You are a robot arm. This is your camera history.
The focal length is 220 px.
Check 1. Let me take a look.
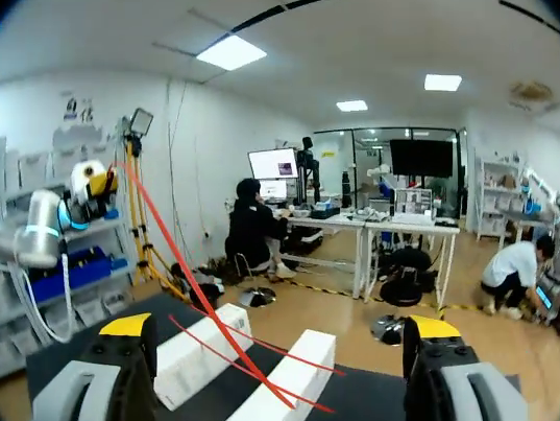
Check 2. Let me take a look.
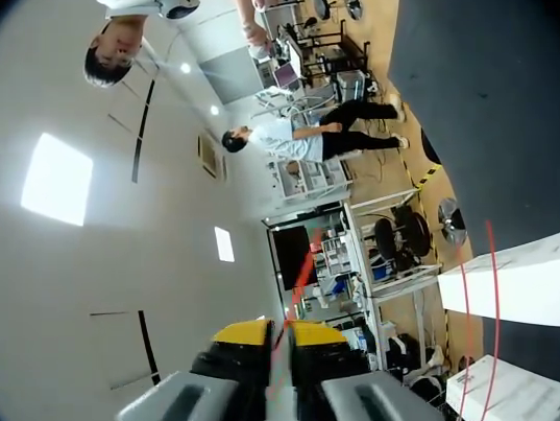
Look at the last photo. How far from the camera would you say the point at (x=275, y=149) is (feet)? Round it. approx. 6 feet
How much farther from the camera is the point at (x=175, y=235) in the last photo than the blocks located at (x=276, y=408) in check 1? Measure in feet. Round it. 7 feet
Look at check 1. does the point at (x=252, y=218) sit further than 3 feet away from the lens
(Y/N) Y
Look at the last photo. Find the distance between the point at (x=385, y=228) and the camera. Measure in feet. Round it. approx. 5 feet
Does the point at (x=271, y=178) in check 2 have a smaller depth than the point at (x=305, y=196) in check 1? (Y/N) N
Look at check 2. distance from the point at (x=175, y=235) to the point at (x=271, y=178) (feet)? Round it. approx. 10 feet
